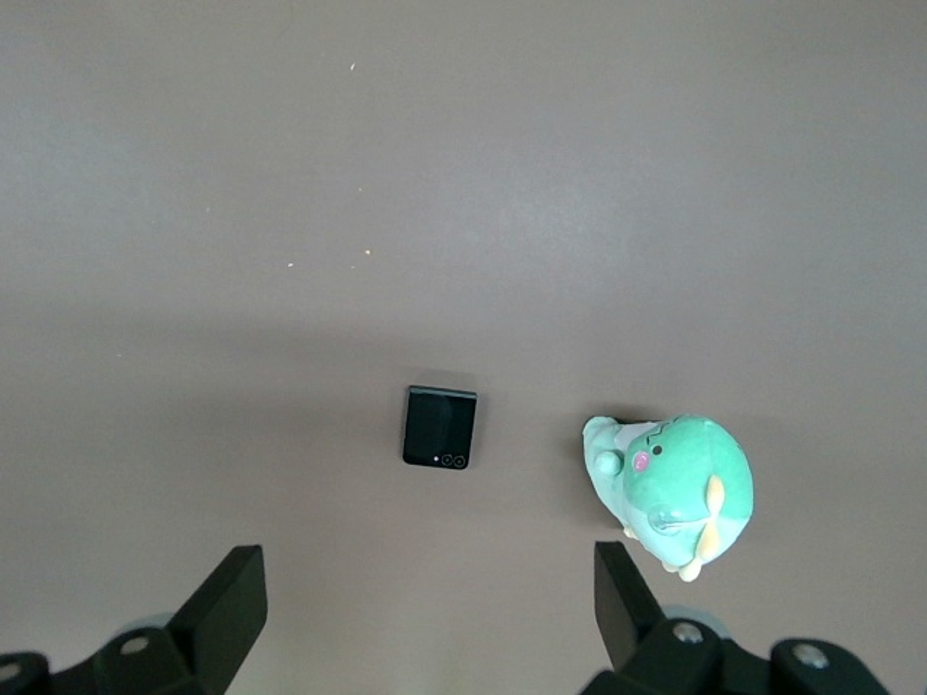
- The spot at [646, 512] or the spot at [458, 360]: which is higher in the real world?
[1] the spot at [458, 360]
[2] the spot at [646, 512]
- 2
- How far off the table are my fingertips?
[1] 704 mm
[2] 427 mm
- 2
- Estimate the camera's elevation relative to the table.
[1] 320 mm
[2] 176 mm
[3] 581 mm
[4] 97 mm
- 3
